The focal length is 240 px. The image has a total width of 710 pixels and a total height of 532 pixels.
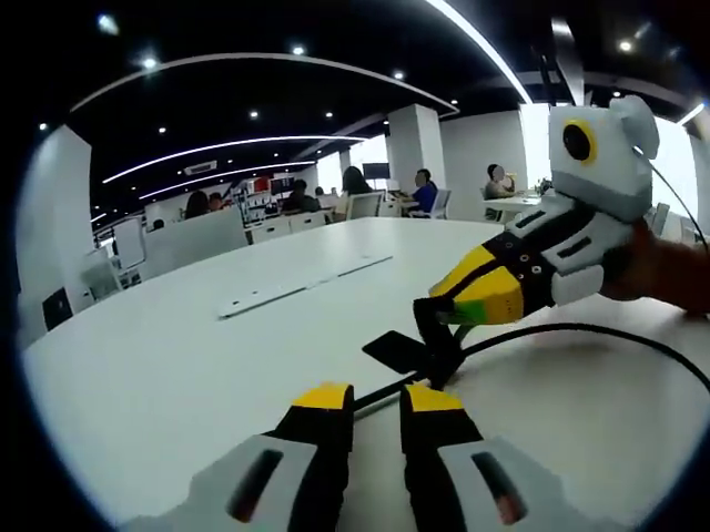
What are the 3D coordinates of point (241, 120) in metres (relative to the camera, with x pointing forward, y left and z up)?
(3.210, 2.444, 2.859)

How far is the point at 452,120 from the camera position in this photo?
4.484 m

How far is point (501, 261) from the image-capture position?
0.117 meters

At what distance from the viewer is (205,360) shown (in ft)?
0.549

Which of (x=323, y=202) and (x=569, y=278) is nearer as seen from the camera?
(x=569, y=278)

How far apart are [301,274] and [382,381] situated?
0.887ft

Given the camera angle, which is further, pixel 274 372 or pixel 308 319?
pixel 308 319

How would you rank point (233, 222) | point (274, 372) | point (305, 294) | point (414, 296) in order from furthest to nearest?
point (233, 222)
point (305, 294)
point (414, 296)
point (274, 372)

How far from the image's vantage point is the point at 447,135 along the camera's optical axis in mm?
4730

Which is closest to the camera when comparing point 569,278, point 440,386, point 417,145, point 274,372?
point 569,278

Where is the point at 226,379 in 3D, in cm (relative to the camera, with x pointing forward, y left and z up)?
(14.6, 11.5, -8.6)

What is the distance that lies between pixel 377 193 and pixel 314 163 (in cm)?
486.5

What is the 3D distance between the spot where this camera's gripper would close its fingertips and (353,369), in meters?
0.040

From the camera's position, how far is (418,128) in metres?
3.703

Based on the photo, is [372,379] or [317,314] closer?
[372,379]

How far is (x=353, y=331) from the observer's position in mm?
205

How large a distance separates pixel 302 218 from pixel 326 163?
4653 mm

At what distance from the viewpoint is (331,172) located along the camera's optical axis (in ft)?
20.031

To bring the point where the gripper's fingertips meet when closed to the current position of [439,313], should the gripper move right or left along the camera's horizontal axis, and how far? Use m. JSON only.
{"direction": "right", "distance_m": 0.041}

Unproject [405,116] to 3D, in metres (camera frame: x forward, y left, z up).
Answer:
(3.808, -0.672, 3.026)

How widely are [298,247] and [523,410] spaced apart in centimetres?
58.0

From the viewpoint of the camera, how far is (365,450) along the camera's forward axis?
0.094 meters

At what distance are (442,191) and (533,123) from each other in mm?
2897

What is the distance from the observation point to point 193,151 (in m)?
3.317

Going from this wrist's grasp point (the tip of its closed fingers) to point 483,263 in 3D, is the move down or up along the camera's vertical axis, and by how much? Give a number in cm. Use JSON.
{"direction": "up", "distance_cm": 5.5}

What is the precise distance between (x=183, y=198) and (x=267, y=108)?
4517 millimetres

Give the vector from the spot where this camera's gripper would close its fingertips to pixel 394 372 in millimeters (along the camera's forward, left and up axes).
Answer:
(26, -19, -19)
